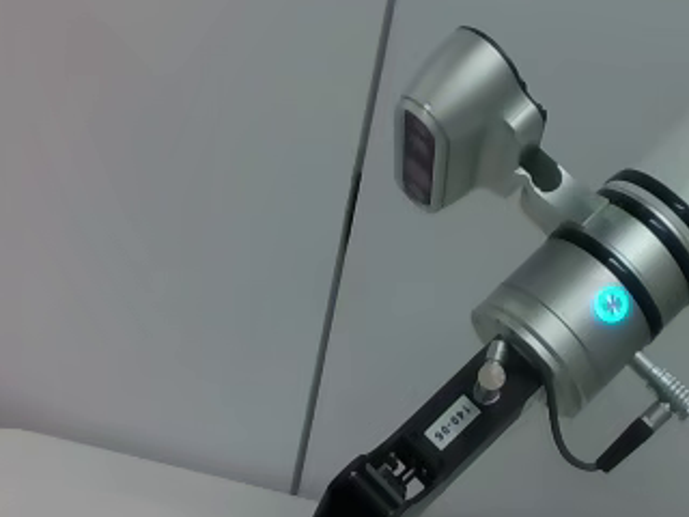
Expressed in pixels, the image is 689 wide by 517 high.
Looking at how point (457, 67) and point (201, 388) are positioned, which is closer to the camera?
point (457, 67)

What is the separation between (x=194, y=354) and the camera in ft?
2.587

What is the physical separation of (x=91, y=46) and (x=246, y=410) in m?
0.230

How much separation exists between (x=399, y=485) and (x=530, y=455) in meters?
0.275

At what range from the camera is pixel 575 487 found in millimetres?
756

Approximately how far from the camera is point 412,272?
0.757 m

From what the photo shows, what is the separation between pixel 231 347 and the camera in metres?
0.783

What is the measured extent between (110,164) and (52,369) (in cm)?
13.1

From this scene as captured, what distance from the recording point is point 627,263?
505 millimetres

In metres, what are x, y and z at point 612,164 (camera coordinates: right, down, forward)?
(0.149, -0.052, 0.728)

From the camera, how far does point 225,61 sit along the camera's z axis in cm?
76.1

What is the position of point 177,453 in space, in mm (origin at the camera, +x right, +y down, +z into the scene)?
(-101, 119, 798)

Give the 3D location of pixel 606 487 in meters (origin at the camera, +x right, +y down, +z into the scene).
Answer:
(0.152, 0.134, 0.753)

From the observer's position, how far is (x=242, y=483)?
788 millimetres

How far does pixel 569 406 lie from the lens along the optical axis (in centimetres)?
51.3

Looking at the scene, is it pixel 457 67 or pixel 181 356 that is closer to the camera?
pixel 457 67

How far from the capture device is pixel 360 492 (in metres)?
0.500

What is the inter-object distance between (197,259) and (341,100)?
0.419 ft

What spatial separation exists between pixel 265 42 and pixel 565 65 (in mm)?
169

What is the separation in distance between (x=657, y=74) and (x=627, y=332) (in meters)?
0.255

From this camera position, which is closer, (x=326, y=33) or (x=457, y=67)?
(x=457, y=67)
